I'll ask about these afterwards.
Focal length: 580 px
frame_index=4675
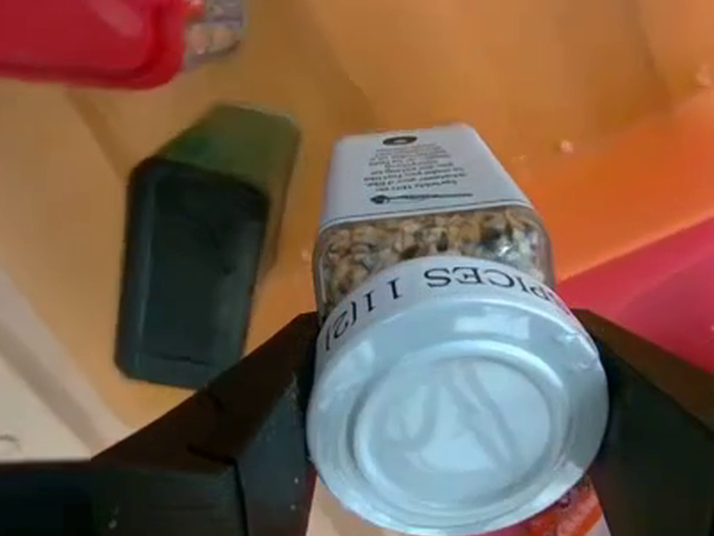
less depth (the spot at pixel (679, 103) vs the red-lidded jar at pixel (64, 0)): The red-lidded jar at pixel (64, 0).
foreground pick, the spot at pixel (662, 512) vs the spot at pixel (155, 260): The spot at pixel (662, 512).
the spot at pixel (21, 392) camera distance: 0.254 meters.
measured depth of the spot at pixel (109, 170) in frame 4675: 0.215 meters.
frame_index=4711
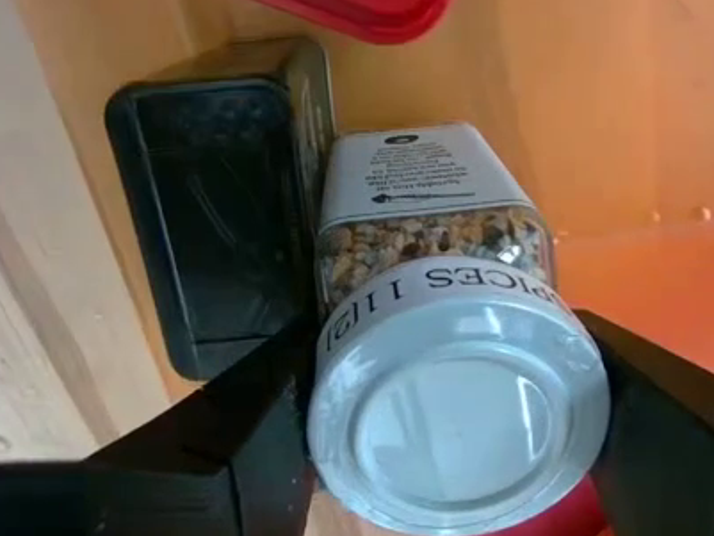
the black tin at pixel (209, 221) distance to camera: 0.103 meters.
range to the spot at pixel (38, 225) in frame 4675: 0.224 meters.
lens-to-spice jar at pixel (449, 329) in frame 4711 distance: 0.081 meters.
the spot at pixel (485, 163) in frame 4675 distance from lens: 0.126 meters.
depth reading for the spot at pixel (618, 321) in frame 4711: 0.168 meters.
